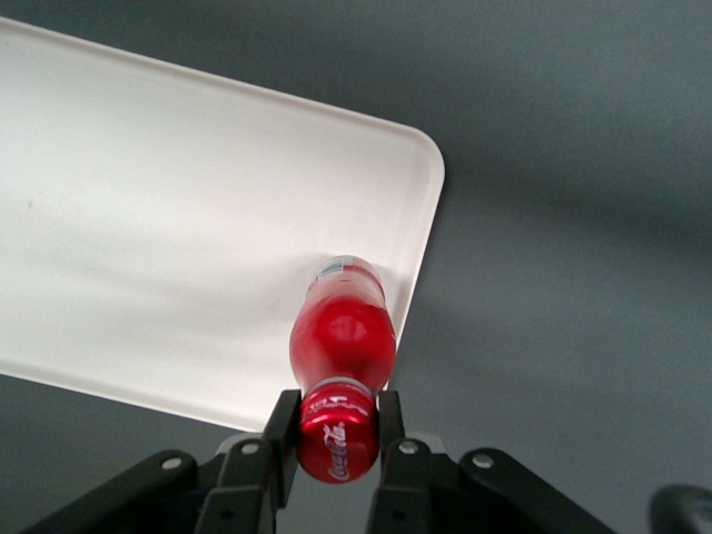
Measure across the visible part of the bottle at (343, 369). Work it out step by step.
Real size ~ 4.2 cm
Edges: (293, 369), (392, 369)
Size in pixels = 392 - 293 = 99 px
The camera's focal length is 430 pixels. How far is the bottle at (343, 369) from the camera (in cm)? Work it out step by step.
Depth = focal length * real size / size in pixels = 430 * 4.2 / 99 = 18.2 cm
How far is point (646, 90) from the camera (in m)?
0.335
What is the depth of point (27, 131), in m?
0.327
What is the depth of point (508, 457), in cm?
10.3
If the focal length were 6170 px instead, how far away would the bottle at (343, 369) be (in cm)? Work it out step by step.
Depth = focal length * real size / size in pixels = 6170 * 4.2 / 99 = 261.8 cm
